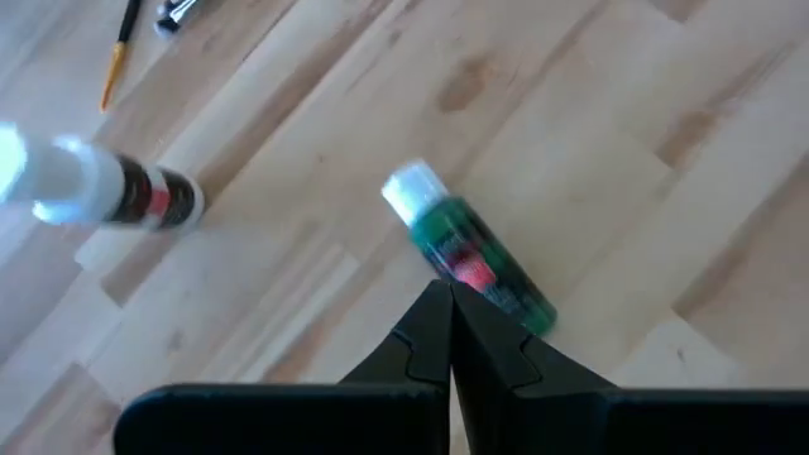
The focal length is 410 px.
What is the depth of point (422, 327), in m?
0.075
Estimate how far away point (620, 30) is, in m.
0.221
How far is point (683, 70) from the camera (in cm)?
21.6
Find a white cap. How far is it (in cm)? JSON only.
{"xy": [413, 190], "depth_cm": 19.5}
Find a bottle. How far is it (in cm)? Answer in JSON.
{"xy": [82, 185], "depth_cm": 15.5}
